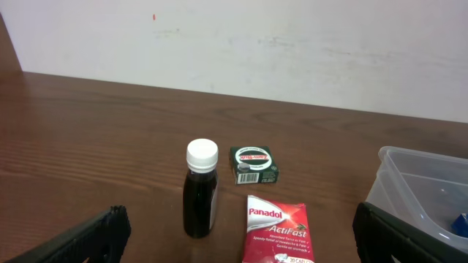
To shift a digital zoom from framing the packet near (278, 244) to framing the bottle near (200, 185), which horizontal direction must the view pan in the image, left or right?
left
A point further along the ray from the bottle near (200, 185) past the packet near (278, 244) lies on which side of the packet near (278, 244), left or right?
right
